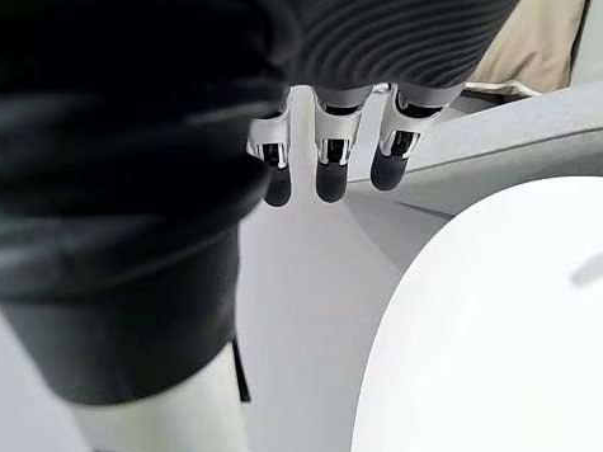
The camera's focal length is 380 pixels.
Distance of point (358,434) from the lens? Answer: It's roughly 529 mm from the lens.
Camera distance of point (556,145)? Answer: Approximately 334 mm.
Report the depth value at point (324,295). Answer: Point (324,295) sits about 816 mm away.
Guess how far point (456,349) is from the lens. Answer: Looks like 342 mm.
Estimate depth: point (122,380). Answer: Roughly 60 mm from the viewpoint.
What's the depth to point (559,172)? Answer: Depth: 348 mm.
Quick one: depth of point (208,406)? Answer: The camera is 68 mm from point (208,406).
